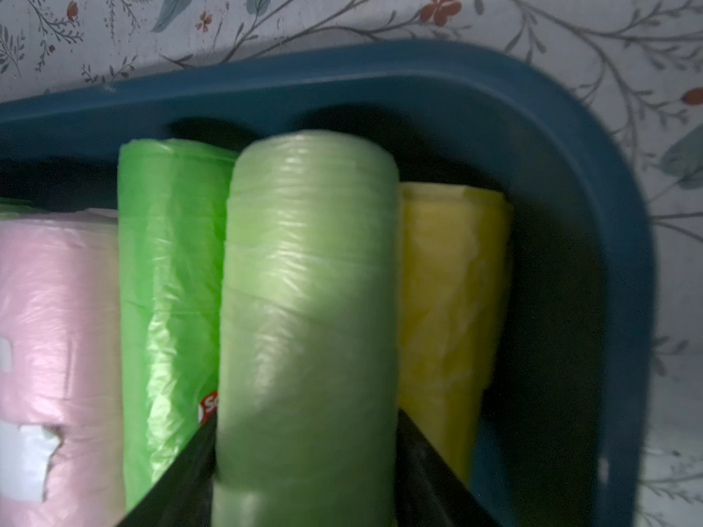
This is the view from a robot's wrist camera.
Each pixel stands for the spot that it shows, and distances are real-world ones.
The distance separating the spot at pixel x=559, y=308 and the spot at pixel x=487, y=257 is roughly 2.1 centimetres.
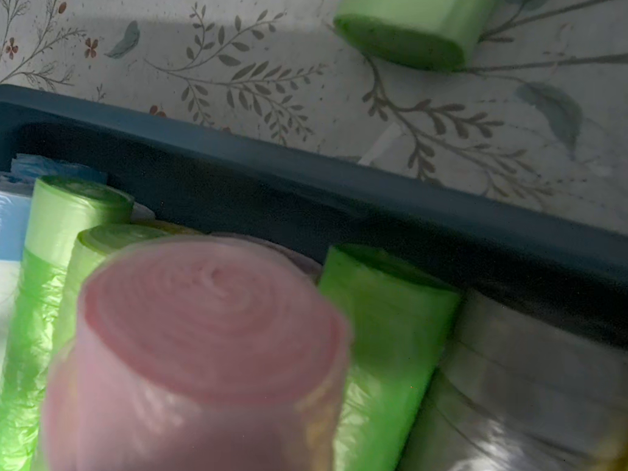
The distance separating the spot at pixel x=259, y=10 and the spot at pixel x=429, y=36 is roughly 8.8 centimetres.
